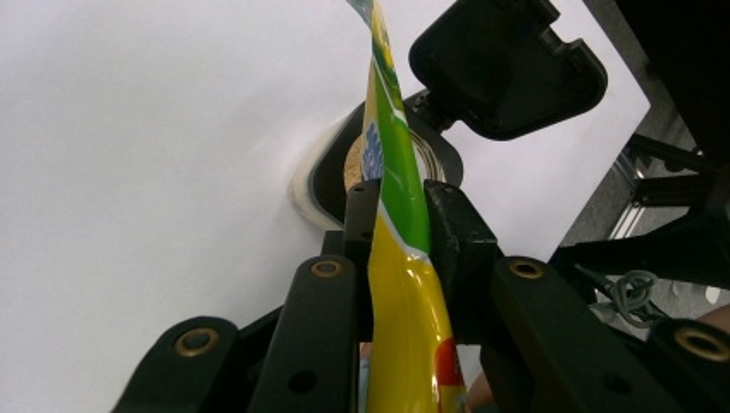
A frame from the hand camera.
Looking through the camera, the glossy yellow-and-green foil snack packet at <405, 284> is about 7.7 centimeters away.
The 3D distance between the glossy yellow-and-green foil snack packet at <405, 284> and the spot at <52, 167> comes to 23.6 centimeters.
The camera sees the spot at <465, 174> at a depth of 31.4 centimeters.
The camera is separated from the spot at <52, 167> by 21.4 centimeters.
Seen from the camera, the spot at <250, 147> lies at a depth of 25.4 centimeters.
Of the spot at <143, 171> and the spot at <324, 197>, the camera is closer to the spot at <324, 197>.
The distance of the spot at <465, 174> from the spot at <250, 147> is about 17.4 centimeters.
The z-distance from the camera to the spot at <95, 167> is 22.1 centimeters.
